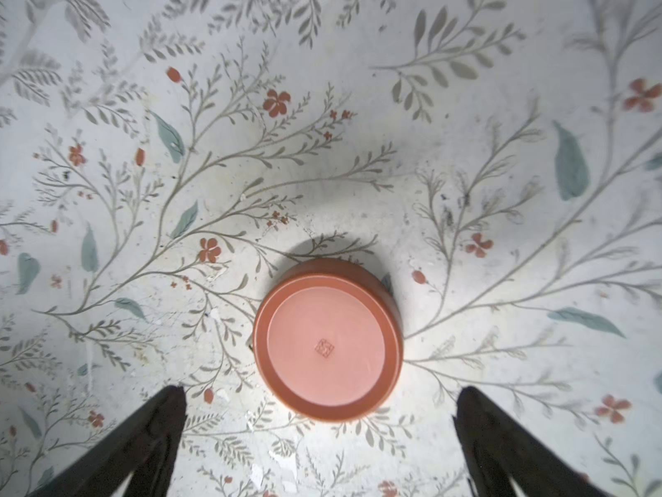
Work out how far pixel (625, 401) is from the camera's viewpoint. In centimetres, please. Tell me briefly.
Around 14.8 cm.
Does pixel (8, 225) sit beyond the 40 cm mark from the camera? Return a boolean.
False
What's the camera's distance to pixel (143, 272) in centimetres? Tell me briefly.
Approximately 18.3 cm.
